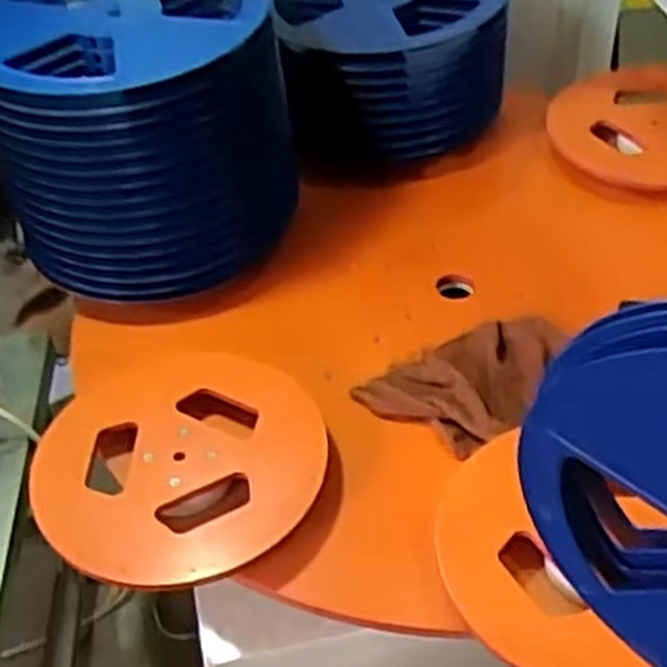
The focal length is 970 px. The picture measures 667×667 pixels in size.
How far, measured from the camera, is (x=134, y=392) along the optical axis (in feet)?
3.060

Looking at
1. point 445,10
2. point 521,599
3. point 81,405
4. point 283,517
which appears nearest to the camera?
point 521,599

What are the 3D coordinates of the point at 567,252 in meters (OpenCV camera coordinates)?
(0.280, -0.096, 1.159)

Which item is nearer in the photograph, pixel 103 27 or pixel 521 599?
pixel 521 599

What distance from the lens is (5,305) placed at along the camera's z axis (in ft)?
5.685

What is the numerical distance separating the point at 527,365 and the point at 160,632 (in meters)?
0.627

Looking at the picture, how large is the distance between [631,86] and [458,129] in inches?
9.53

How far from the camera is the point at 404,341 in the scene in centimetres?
103.4

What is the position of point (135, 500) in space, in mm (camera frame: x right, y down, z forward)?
(-173, 146, 843)

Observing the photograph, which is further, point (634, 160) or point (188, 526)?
point (634, 160)

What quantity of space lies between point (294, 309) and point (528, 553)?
1.222 ft

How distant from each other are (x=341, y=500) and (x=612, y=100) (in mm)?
671

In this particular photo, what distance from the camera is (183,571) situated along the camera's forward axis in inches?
31.02

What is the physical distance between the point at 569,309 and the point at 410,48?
358 millimetres

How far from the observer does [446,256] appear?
118.0cm

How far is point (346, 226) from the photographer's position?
3.830ft

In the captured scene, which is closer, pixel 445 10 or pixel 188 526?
pixel 188 526

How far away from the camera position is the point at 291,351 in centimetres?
100.9

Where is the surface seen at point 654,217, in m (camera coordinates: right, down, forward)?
(0.379, -0.136, 1.143)

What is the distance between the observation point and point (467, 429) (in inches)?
35.95

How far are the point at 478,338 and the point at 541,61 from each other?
583mm

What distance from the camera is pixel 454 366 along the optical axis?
3.139 ft

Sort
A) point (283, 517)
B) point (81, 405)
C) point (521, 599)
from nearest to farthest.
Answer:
point (521, 599) < point (283, 517) < point (81, 405)
